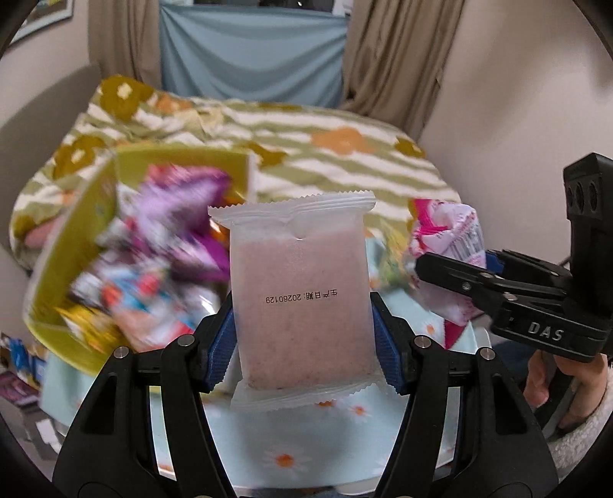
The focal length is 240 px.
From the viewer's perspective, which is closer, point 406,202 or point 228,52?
point 406,202

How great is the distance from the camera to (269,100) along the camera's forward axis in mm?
1351

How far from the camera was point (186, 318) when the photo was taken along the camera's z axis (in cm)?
19.2

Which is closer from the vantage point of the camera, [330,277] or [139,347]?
[330,277]

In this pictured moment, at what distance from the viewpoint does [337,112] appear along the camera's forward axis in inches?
45.20

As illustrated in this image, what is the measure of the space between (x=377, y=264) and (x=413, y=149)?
90.4cm

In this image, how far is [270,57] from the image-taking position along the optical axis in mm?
1114

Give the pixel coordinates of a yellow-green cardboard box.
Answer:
(73,268)

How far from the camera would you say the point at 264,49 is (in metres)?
1.07

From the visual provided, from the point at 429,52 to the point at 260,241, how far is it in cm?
151.7

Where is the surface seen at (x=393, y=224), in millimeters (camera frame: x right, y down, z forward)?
(277, -32, 703)

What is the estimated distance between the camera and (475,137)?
839mm

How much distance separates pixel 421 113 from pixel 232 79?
3.903 ft

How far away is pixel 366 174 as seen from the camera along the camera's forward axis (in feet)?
2.78

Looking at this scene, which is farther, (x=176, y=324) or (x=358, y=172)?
(x=358, y=172)

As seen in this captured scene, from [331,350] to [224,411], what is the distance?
0.22 metres

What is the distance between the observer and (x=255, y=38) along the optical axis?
1.00 metres

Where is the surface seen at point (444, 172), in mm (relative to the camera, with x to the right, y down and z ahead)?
(763, -340, 1094)
